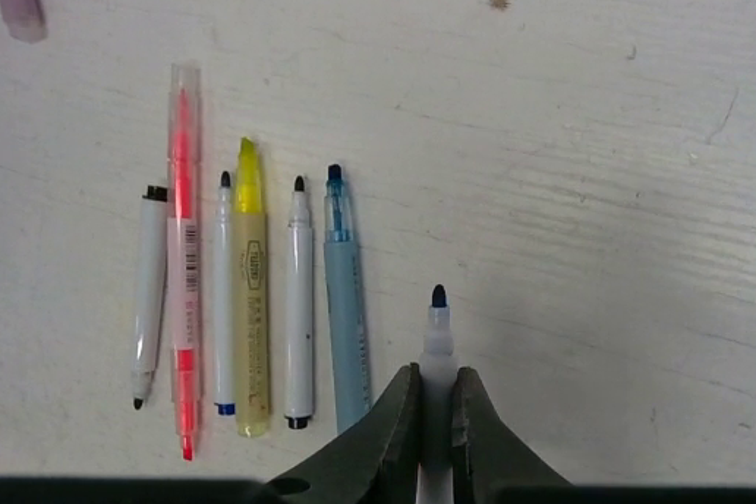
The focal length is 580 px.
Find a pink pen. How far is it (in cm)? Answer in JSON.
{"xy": [186, 78], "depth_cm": 20.2}
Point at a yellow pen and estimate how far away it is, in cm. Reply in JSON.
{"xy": [251, 309], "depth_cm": 20.2}
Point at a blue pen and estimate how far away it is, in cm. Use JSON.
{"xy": [342, 268], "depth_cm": 19.0}
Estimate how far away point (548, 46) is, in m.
0.172
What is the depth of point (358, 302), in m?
0.195
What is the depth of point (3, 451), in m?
0.256
